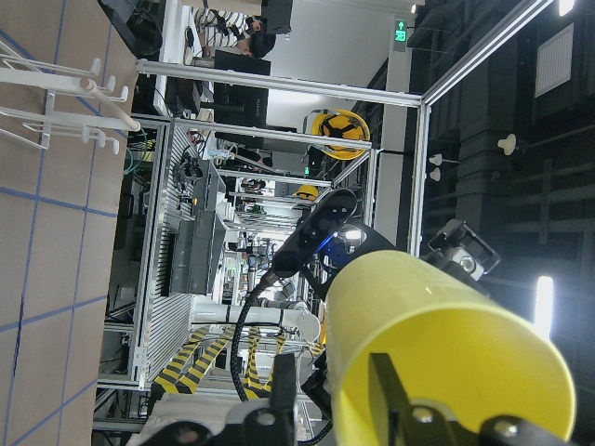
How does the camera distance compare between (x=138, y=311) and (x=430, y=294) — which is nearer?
(x=430, y=294)

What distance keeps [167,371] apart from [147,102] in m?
1.27

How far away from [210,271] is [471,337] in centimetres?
191.2

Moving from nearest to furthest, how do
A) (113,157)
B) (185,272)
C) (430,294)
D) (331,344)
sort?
(430,294) → (331,344) → (113,157) → (185,272)

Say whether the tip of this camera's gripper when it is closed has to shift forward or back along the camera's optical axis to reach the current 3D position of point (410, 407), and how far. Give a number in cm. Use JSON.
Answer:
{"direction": "back", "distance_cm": 4.3}

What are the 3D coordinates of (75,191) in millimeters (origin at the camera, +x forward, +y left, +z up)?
(992, 516, 76)

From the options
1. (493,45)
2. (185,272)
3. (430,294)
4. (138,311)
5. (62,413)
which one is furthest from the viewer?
(185,272)

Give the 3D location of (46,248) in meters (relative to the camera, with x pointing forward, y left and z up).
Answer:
(0.884, 0.520, -0.049)

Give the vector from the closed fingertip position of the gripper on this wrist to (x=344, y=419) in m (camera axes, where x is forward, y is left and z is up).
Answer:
(0.001, -0.004, -0.015)

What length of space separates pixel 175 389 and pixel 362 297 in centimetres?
197.8

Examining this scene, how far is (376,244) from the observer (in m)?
0.35

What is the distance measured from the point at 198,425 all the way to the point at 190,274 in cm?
196.6

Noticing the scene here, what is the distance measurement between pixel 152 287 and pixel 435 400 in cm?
179.0

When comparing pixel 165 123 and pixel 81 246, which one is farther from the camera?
pixel 165 123

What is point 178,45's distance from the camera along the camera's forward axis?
207.2cm

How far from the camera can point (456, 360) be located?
0.21m

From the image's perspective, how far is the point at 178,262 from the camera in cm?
201.0

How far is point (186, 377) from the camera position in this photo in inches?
80.07

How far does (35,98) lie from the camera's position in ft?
2.57

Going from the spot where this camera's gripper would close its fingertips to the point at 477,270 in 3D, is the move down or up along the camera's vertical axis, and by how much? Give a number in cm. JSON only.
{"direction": "up", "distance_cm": 3.2}

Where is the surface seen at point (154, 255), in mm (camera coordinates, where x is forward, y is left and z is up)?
(1845, 621, -130)

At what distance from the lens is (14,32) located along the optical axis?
2.295 ft

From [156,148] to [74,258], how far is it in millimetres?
926

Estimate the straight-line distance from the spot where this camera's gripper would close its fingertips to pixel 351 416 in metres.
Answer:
0.02

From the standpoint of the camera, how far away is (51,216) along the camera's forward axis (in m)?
0.89

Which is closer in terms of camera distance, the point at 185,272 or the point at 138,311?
the point at 138,311

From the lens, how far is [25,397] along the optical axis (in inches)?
33.76
